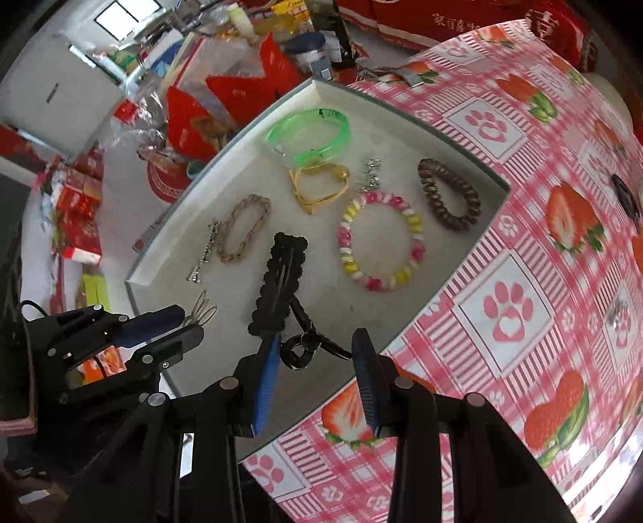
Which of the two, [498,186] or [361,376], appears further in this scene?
[498,186]

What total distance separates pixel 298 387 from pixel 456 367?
0.12m

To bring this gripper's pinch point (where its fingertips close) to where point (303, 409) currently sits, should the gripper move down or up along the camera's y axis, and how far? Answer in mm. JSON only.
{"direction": "down", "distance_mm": 64}

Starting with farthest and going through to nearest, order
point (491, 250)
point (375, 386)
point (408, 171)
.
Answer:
point (408, 171), point (491, 250), point (375, 386)

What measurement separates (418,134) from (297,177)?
0.11 m

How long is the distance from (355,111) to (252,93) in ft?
0.74

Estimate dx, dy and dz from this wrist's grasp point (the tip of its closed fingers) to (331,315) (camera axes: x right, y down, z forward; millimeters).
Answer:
(11, -7, 44)

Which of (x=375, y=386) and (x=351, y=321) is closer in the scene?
(x=375, y=386)

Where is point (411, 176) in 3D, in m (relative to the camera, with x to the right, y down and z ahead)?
(0.076, -0.077, 0.174)

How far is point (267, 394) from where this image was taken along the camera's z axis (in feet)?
0.27

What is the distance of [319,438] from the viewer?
0.16 m

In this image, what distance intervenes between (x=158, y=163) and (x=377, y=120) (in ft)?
1.81

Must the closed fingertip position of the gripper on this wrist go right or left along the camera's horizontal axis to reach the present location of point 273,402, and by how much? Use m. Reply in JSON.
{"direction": "left", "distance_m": 0.033}

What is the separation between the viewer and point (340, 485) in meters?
0.15

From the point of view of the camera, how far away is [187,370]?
197 mm

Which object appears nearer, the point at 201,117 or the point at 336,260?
the point at 336,260

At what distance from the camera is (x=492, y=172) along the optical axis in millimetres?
129

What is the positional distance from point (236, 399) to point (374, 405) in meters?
0.05

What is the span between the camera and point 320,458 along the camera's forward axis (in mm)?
160

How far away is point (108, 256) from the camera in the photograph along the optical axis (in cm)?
121.4

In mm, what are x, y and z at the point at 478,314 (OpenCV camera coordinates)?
(116, 28, 147)

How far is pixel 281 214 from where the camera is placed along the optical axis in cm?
20.0

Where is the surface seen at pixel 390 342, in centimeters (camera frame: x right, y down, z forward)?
(4.3, 3.9, 13.4)

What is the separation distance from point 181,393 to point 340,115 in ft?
0.92

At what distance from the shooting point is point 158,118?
39.7 centimetres

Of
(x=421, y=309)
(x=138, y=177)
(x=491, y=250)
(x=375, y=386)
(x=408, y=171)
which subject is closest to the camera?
(x=375, y=386)

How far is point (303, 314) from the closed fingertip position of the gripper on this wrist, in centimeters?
1.7
